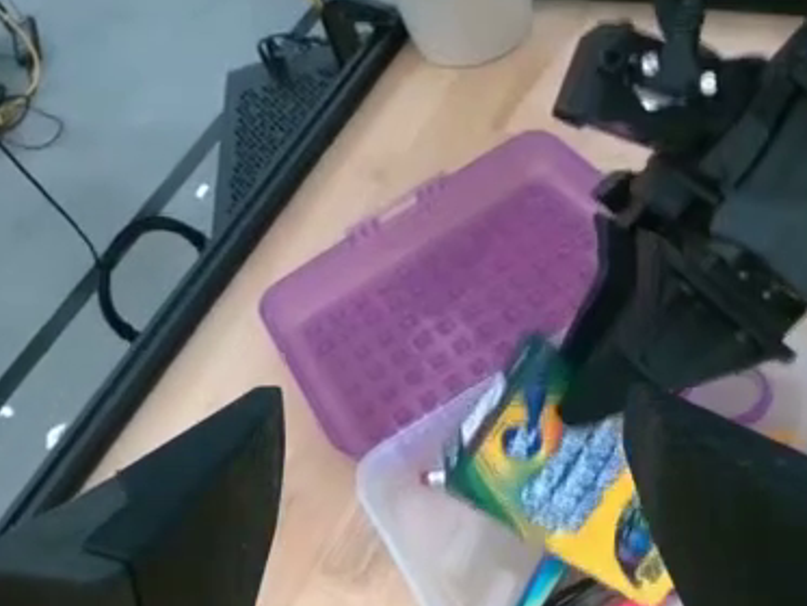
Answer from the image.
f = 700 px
- Need the left-right offset of the crayon box at (565, 470) wrt the fingertips. In centimetres, please. Number only. Use signs: + is right.
= 5.4
- Follow the gripper's pointing line: does it get within 3.8 cm of the purple lid at (433, 293)? Return a boolean.
= false
- Forward distance along the tool axis, fingertips to the purple lid at (433, 293), in centimetres? Number only.
= 29.5
